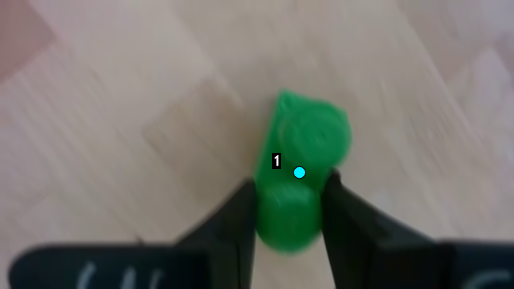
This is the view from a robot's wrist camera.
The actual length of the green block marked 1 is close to 57 millimetres.
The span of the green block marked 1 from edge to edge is 27 millimetres.
